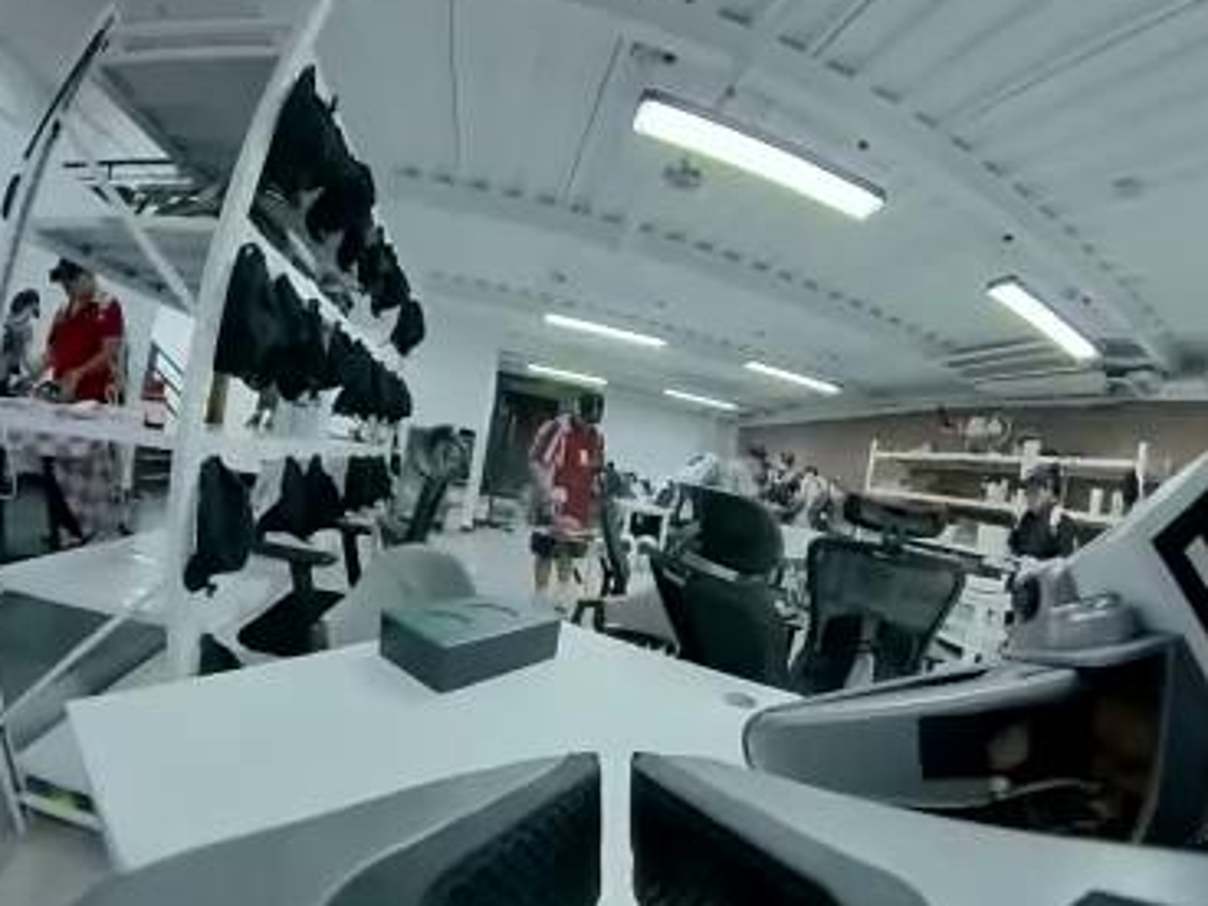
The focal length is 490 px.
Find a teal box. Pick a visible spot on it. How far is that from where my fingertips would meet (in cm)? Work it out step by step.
Where the fingertips would meet: pixel (653, 735), depth ≈ 11.0 cm
Teal box: pixel (471, 638), depth ≈ 65.5 cm
Forward = object depth - fingertip depth = 65.5 - 11.0 = 54.5 cm
Right of the fingertips ≈ -21.2 cm
Down from the fingertips ≈ 12.7 cm
Total distance = √(forward² + right² + down²) = √(54.5² + (-21.2)² + 12.7²) = 59.8 cm
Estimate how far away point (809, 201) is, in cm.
266.8
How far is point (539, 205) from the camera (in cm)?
327.6
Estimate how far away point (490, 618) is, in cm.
74.9
